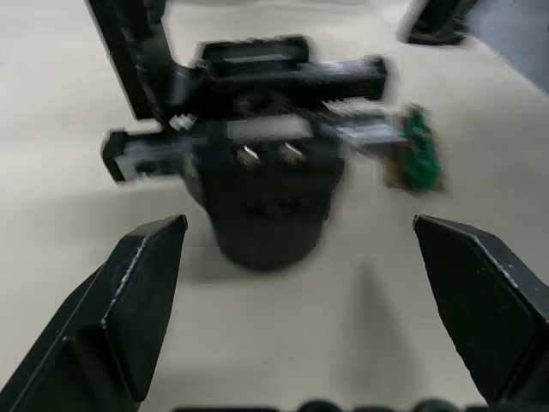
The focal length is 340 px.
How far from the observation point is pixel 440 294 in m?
0.09

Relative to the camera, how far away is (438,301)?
88 mm

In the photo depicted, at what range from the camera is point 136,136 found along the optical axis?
9.9 cm

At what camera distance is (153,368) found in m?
0.07

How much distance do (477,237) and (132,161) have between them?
3.52 inches

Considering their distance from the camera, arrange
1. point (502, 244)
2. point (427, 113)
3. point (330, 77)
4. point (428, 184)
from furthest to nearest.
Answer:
point (427, 113), point (428, 184), point (330, 77), point (502, 244)

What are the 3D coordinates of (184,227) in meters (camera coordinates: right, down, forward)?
(-0.028, 0.008, 0.105)

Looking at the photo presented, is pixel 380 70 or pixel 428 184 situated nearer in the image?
pixel 380 70

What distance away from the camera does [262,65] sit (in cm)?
10.1

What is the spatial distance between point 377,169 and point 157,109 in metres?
0.11

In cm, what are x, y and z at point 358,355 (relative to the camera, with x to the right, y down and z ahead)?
(2.7, 4.8, 10.5)

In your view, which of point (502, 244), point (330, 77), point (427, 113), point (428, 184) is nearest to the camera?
point (502, 244)

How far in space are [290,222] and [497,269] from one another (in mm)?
52

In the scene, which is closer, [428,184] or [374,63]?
[374,63]

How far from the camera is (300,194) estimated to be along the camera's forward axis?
8.8cm

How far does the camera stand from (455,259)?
0.260 feet

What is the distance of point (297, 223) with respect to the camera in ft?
0.33

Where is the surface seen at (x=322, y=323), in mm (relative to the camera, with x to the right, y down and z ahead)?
(17, 40, 113)

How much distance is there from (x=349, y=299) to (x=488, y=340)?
5.3 centimetres

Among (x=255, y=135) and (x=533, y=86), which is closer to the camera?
(x=255, y=135)

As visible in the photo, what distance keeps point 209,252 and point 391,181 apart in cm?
8.8

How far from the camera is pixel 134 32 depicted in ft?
0.24
